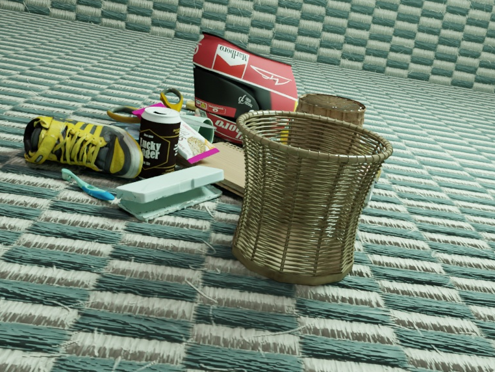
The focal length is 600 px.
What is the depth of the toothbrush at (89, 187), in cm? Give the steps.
Edges: (61, 171), (113, 200)
Actual size across the view: about 9.9 cm
Size in the image = sqrt((113 - 61)^2 + (200 - 171)^2) = 60 px
Depth = focal length * actual size / size in the image = 600 * 9.9 / 60 = 99.0 cm
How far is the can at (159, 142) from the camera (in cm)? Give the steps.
Edges: (161, 107), (154, 176)
Actual size across the view: about 12.8 cm
Size in the image = sqrt((161 - 154)^2 + (176 - 107)^2) = 69 px
Depth = focal length * actual size / size in the image = 600 * 12.8 / 69 = 111.3 cm
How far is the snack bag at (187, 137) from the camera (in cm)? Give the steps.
Edges: (146, 107), (206, 157)
Actual size across the view: about 15.4 cm
Size in the image = sqrt((206 - 146)^2 + (157 - 107)^2) = 78 px
Depth = focal length * actual size / size in the image = 600 * 15.4 / 78 = 118.5 cm
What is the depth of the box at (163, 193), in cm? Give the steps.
Edges: (118, 206), (223, 177)
Actual size across the view: about 18.5 cm
Size in the image = sqrt((223 - 118)^2 + (206 - 177)^2) = 109 px
Depth = focal length * actual size / size in the image = 600 * 18.5 / 109 = 101.8 cm
